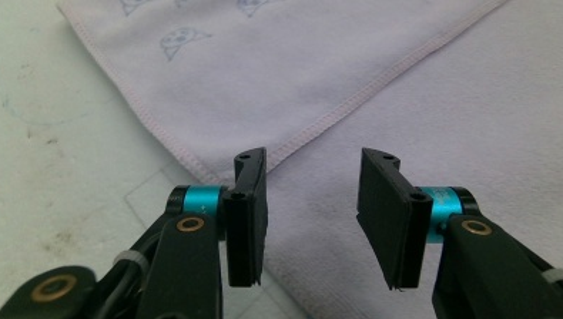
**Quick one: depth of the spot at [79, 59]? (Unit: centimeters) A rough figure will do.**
Around 18 centimeters

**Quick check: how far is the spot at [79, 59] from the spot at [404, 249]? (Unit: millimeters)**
Around 201 millimeters

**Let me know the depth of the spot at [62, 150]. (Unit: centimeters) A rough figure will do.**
Around 15 centimeters

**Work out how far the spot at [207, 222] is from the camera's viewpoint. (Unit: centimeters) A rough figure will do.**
Around 7 centimeters

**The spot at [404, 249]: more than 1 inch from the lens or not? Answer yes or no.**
Yes

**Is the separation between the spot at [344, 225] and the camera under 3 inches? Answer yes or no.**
No

